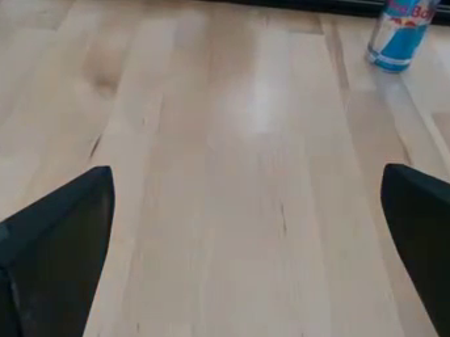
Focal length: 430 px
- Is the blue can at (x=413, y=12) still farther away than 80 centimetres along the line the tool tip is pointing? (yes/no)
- no
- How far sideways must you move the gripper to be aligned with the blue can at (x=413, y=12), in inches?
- 8.2 inches right
